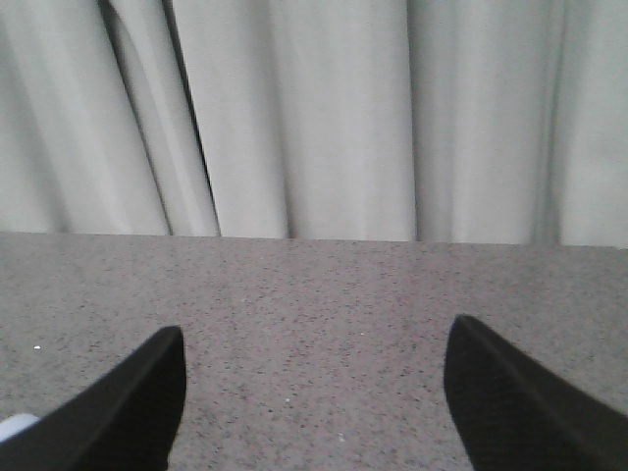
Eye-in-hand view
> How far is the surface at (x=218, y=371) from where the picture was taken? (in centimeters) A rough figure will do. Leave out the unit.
43
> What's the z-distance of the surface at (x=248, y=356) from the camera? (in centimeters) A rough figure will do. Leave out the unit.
45
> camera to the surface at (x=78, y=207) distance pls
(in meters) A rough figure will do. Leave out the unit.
0.70
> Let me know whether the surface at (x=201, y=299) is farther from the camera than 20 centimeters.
yes
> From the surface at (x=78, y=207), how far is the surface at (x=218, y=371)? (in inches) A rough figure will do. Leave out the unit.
16
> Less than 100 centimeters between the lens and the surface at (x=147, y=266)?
yes
